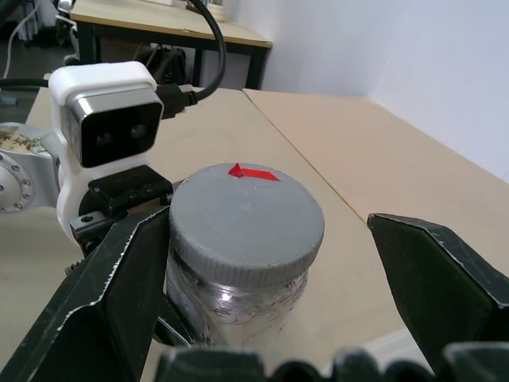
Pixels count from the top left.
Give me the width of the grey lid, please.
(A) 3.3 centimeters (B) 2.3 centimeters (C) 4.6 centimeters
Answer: (C)
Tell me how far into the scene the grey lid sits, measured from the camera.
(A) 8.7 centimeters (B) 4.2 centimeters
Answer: (A)
